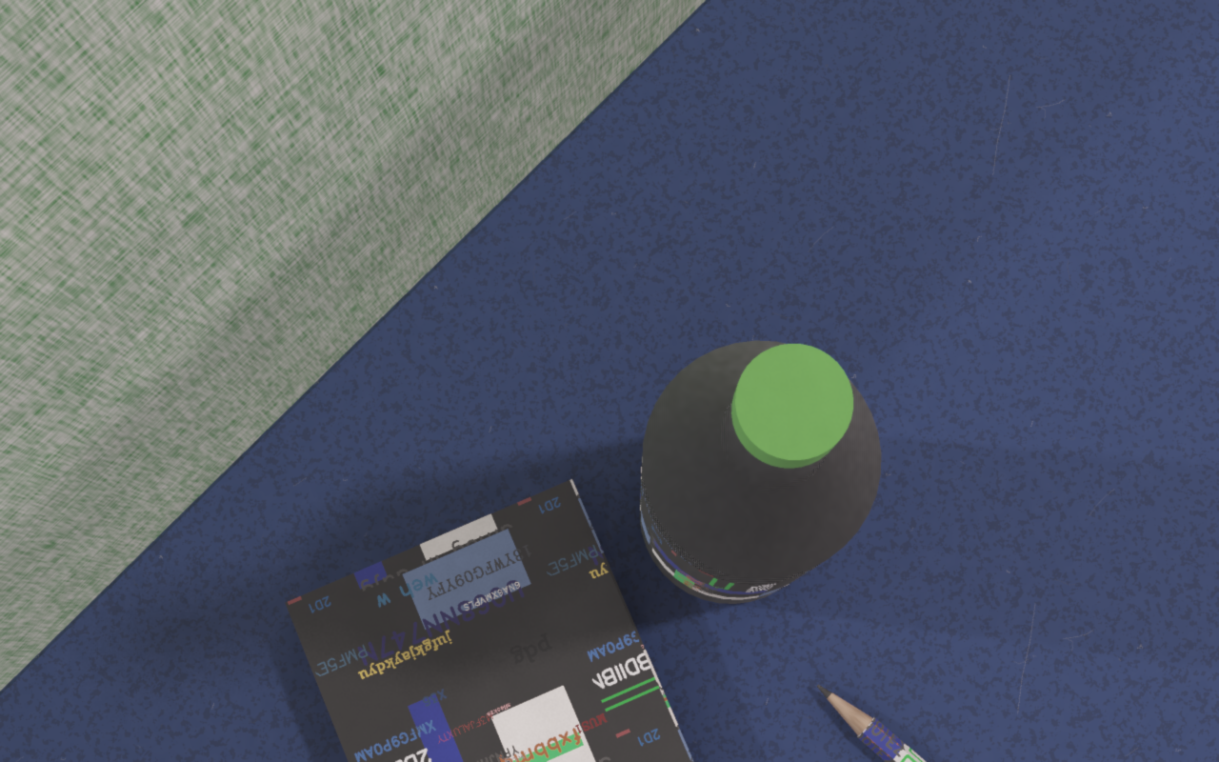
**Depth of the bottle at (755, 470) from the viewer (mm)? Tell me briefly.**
Roughly 487 millimetres.

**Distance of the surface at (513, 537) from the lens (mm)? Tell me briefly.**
Roughly 726 millimetres.

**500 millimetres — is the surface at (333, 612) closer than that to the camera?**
No.

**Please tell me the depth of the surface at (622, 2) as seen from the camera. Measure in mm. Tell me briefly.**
1238 millimetres.

